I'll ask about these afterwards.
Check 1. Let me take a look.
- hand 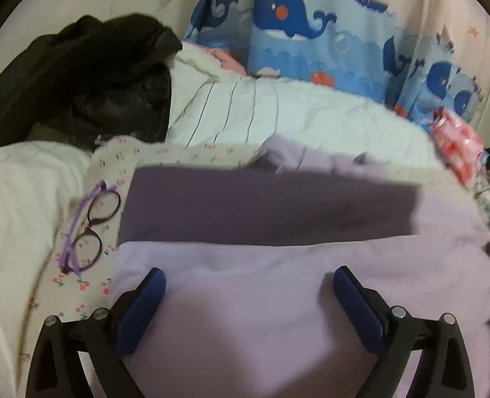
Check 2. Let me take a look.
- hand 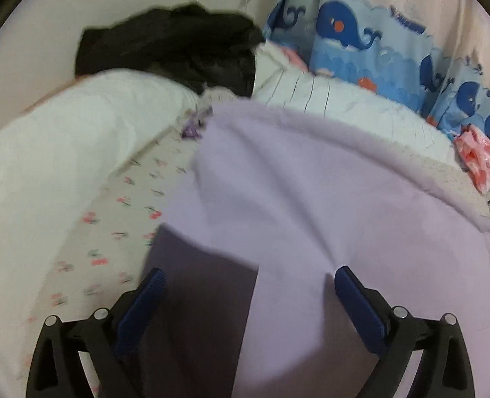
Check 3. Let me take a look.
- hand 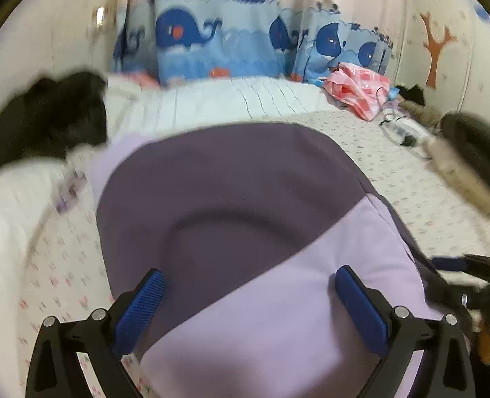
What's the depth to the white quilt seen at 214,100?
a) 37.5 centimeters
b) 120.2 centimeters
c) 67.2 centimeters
c
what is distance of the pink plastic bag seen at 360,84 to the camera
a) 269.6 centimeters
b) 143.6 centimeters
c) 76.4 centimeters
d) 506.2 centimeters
c
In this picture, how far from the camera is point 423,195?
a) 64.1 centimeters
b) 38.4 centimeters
b
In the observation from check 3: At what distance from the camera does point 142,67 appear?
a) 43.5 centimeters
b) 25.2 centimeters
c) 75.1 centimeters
c
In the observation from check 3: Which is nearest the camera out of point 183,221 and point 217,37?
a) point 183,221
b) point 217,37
a
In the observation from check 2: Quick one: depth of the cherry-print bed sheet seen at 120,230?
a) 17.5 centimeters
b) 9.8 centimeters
a
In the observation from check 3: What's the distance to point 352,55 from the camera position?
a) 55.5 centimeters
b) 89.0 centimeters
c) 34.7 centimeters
b
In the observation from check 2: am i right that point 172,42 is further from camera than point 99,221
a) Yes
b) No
a
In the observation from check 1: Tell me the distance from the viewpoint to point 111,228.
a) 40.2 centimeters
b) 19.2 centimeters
b
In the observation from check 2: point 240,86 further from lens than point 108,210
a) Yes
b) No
a
